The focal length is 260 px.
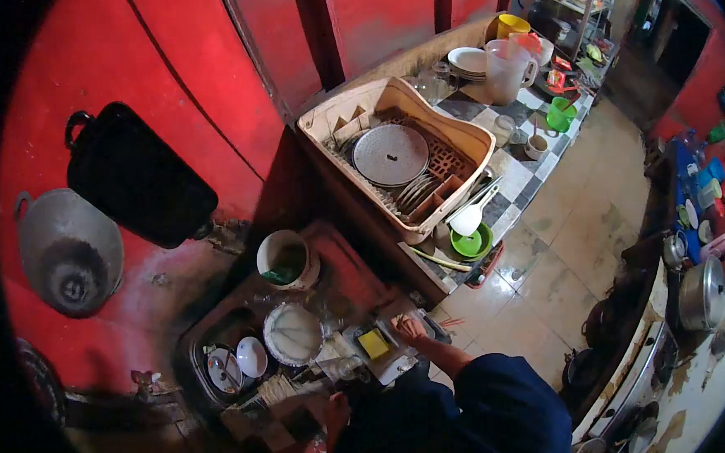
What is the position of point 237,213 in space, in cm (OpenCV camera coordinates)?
(-41.2, -3.6, 76.5)

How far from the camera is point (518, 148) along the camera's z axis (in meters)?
0.676

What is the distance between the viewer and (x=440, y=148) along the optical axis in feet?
2.288

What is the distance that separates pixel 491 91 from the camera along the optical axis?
733 millimetres

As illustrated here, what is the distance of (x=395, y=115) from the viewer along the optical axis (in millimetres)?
768

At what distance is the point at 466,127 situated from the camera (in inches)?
23.48

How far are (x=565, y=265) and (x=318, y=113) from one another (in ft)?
5.605

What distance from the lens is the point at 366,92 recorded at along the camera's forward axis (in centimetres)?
69.8

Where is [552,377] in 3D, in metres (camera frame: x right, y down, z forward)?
(1.073, 0.922, 0.983)

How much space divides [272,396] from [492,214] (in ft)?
3.084

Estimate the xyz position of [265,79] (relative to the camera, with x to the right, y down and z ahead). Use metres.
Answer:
(-0.271, -0.388, 0.568)

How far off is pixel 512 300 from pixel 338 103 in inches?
53.76

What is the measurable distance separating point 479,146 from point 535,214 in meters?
1.075

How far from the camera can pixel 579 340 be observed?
3.377ft

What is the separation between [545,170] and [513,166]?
0.391 feet

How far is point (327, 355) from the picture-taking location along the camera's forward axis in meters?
0.772

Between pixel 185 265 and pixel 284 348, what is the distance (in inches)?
17.50

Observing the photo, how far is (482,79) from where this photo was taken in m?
0.729
